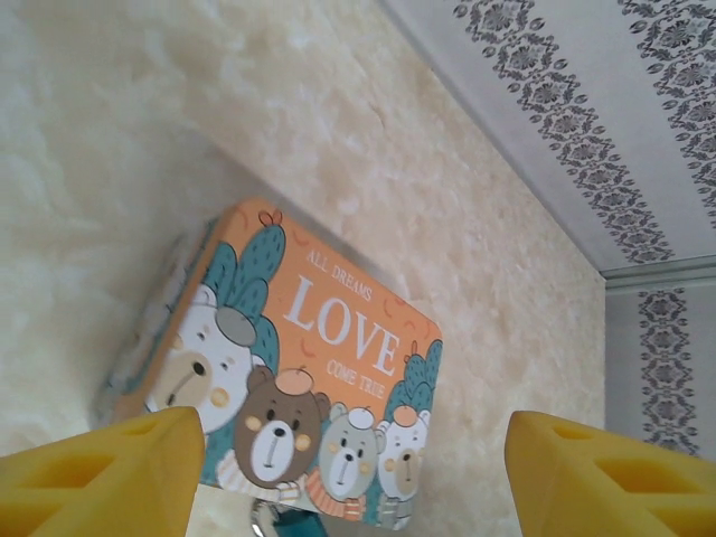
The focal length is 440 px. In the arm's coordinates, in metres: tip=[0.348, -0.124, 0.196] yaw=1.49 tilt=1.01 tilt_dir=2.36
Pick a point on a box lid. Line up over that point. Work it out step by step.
Box lid: pixel (303, 358)
Going straight down, the gripper lands at: (121, 405)
Offset right in the image ≈ 0.072 m
Offset up in the image ≈ 0.023 m
Image right, in the arm's axes = (cos(yaw), sin(yaw)) = (cos(1.49), sin(1.49)) = (0.081, 0.997)
Image up, in the arm's axes = (-sin(yaw), cos(yaw)) = (-0.997, 0.081)
Move = offset right · image right + offset up · image up = 0.072 · (0.081, 0.997) + 0.023 · (-0.997, 0.081) = (-0.017, 0.074) m
Target = tip + move = (0.348, -0.124) + (-0.017, 0.074) = (0.331, -0.050) m
Distance to move = √((-0.017)² + 0.074²) = 0.076 m
Already lined up (within 0.02 m)? 0.076 ≥ 0.02, so no
